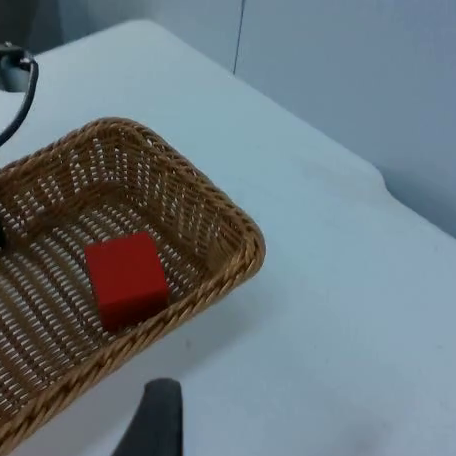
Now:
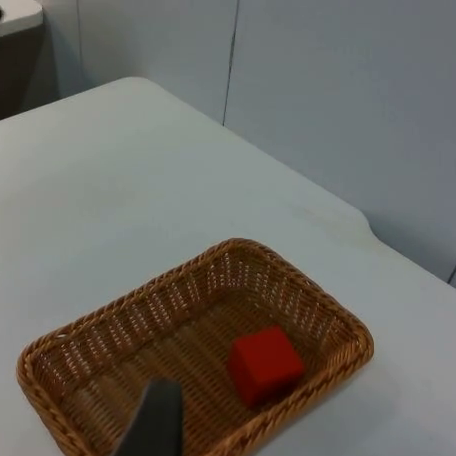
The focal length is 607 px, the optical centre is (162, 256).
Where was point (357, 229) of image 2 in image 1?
[371, 186]
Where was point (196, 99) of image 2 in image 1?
[205, 45]
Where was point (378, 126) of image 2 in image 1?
[398, 76]
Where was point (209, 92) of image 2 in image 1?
[219, 38]
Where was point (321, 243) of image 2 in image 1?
[333, 200]
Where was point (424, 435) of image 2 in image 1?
[434, 400]
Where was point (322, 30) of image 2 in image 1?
out of view
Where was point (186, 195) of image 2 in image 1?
[194, 149]
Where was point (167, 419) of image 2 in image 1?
on the gripper
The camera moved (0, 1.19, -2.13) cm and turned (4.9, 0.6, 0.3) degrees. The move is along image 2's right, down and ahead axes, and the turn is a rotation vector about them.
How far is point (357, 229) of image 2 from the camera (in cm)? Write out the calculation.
Match in image 1: (371, 186)
Lens distortion: small
Without the rotation = (371, 186) rotated by (-4.9, -0.6, -0.3) degrees = (362, 237)
Disparity in y = 237 − 229 = 8 px, too small to triangulate
Estimated depth ≈ 80.5 cm
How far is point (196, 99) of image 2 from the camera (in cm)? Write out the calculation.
Match in image 1: (205, 45)
Lens distortion: small
Without the rotation = (205, 45) rotated by (-4.9, -0.6, -0.3) degrees = (197, 102)
Disparity in y = 102 − 99 = 3 px, too small to triangulate
Estimated depth ≈ 101.5 cm
